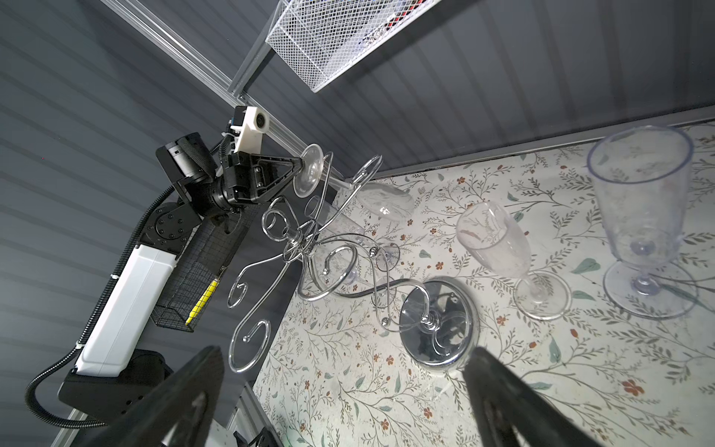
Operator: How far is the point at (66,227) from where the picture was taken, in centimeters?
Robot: Somewhere near 57.8 centimeters.
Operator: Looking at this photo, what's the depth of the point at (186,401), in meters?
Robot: That's 0.070 meters.
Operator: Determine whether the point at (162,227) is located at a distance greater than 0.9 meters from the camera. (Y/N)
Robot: N.
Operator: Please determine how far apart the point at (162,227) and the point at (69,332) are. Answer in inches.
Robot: Looks like 19.5 inches.
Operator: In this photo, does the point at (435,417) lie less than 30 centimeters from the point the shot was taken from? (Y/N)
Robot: N.
